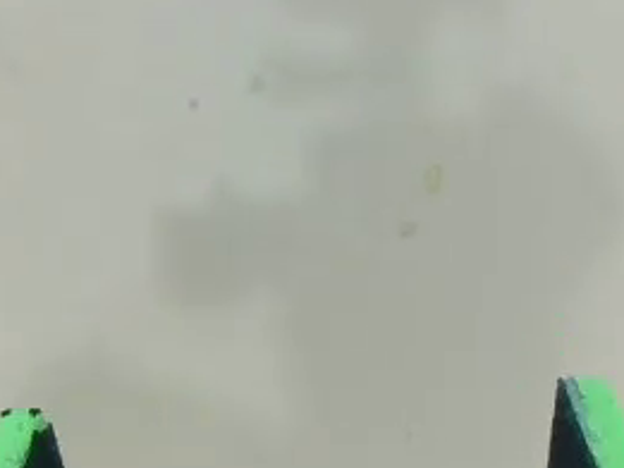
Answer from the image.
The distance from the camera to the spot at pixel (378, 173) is 336 mm.
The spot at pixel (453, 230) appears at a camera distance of 342 mm.
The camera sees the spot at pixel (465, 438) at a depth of 362 mm.
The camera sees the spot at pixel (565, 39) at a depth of 325 mm.
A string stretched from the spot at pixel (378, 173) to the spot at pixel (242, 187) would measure 53 mm.
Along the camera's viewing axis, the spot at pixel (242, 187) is 337 mm out.
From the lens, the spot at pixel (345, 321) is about 350 mm away.
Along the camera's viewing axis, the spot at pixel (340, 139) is 333 mm out.
